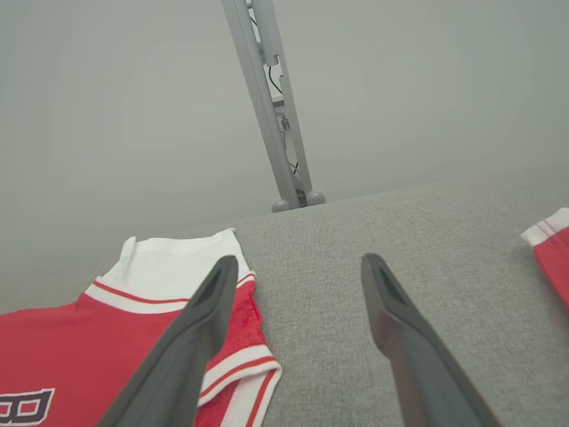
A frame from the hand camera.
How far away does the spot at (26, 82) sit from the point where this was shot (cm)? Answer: 57.2 cm
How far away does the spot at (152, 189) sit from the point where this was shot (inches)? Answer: 25.9 in
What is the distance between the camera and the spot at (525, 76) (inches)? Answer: 20.3 in
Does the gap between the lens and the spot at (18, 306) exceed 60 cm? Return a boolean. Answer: false
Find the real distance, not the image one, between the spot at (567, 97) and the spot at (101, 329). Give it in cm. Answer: 76.0 cm
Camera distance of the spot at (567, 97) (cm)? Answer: 52.0 cm
